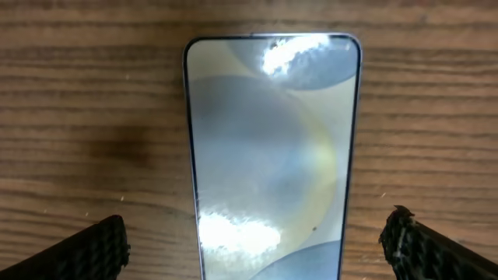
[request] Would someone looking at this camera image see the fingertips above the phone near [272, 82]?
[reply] no
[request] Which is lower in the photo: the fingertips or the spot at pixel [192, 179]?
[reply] the fingertips
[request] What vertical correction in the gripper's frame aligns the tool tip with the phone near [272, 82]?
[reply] up 4.6 centimeters
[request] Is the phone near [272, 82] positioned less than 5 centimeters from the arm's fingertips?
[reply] no
